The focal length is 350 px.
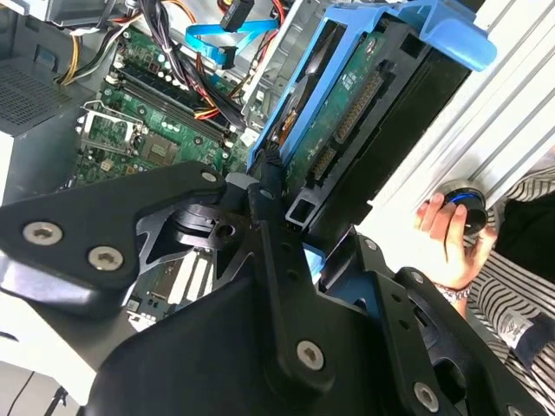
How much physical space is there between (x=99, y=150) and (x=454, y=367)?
0.463m

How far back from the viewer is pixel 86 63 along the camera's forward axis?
394mm

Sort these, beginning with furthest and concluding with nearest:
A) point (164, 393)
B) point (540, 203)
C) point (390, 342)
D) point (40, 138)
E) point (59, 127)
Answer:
point (540, 203)
point (59, 127)
point (40, 138)
point (390, 342)
point (164, 393)

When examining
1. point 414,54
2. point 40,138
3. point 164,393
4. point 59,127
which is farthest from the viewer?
point 59,127

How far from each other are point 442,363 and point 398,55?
0.090m

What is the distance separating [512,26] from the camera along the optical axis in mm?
377

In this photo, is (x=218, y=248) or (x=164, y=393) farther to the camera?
(x=218, y=248)

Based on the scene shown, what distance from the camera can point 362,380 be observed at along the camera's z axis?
7.1 centimetres

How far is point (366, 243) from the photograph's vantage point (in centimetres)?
12.0

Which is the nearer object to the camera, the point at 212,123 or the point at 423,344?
the point at 423,344

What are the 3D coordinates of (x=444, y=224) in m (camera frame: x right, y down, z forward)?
(0.220, 0.023, 0.446)

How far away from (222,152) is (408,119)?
1.168 feet

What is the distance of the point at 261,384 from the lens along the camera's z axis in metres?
0.061

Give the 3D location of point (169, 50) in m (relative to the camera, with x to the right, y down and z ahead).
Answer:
(-0.100, -0.146, 0.321)

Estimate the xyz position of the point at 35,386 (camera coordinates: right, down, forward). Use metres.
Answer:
(-0.868, 0.652, 1.227)

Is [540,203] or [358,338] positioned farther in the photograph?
[540,203]

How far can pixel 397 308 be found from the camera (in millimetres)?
88

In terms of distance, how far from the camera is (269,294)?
7.3 cm

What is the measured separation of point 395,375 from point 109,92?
43.8 cm

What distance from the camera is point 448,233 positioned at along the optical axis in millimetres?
442

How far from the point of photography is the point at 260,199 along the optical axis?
114 millimetres

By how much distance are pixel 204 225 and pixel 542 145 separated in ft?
1.676

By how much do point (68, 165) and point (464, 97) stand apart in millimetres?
508
